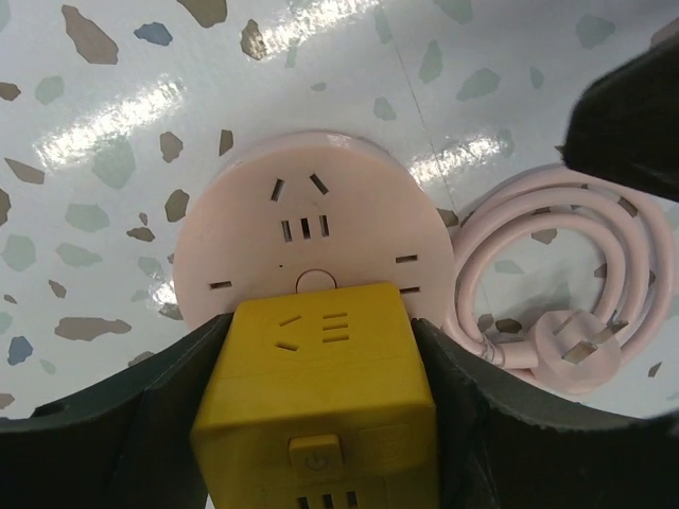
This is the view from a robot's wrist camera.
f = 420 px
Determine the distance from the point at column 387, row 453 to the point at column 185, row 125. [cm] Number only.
13
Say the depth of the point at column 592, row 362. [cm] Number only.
17
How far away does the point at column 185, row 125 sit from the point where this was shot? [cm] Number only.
15
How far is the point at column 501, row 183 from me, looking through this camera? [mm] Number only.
173
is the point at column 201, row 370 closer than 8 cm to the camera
no
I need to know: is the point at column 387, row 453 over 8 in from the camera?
no
